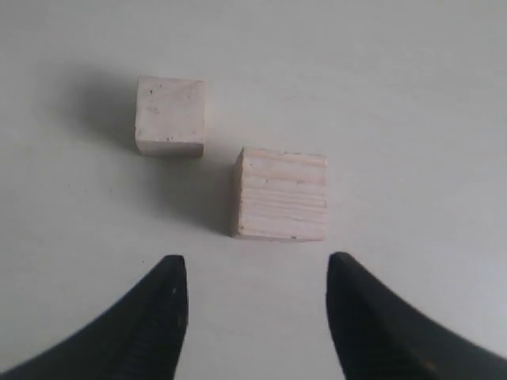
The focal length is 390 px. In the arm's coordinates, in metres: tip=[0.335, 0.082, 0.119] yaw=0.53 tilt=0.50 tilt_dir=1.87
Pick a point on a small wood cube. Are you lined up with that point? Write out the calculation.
Small wood cube: at (280, 202)
Spot straight below the gripper: (222, 252)
Gap right in the picture ~ 0.028 m
Gap up in the picture ~ 0.031 m
Picture right, in the arm's axes = (cos(yaw), sin(yaw)) = (cos(0.53), sin(0.53)) = (0.863, 0.506)
Picture up, in the arm's axes = (-sin(yaw), cos(yaw)) = (-0.506, 0.863)
Move = gap right * picture right + gap up * picture up = 0.028 * (0.863, 0.506) + 0.031 * (-0.506, 0.863) = (0.008, 0.041) m
New position = tip + move = (0.335, 0.082) + (0.008, 0.041) = (0.343, 0.123) m
Distance to move = sqrt(0.008**2 + 0.041**2) = 0.042 m
Lined up (within 0.02 m)? 0.042 >= 0.02, so no
